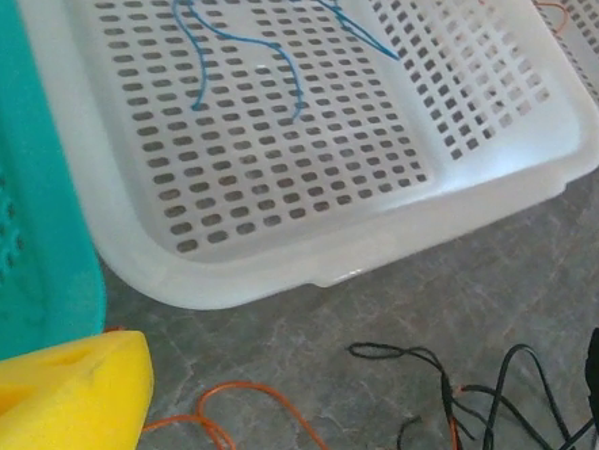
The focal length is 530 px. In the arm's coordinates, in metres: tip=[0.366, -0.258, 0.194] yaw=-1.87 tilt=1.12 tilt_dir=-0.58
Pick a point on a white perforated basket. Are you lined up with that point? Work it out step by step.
White perforated basket: pixel (340, 256)
Spot straight below the gripper: (162, 447)
Error right in the image ~ 0.029 m
Error up in the image ~ 0.052 m
Image right, in the arm's axes = (cos(yaw), sin(yaw)) = (cos(-1.87), sin(-1.87)) = (-0.295, -0.956)
Image up, in the arm's axes = (-sin(yaw), cos(yaw)) = (0.956, -0.295)
Move = error right * image right + error up * image up = 0.029 * (-0.295, -0.956) + 0.052 * (0.956, -0.295) = (0.041, -0.043) m
New position = tip + move = (0.366, -0.258) + (0.041, -0.043) = (0.407, -0.301) m
Length of the move = sqrt(0.041**2 + (-0.043)**2) = 0.059 m
Lined up (within 0.02 m)? 0.059 >= 0.02, so no
